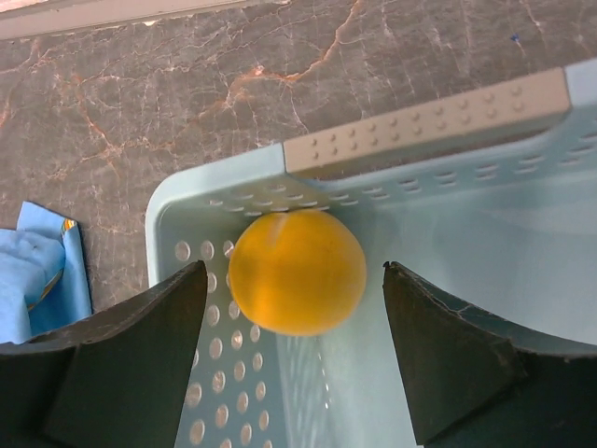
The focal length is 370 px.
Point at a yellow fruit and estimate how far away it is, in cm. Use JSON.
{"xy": [297, 263], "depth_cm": 14.7}
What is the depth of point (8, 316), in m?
0.238
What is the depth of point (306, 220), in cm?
15.6
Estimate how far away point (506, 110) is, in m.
0.093
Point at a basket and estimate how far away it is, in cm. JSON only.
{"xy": [494, 221], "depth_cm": 16.5}
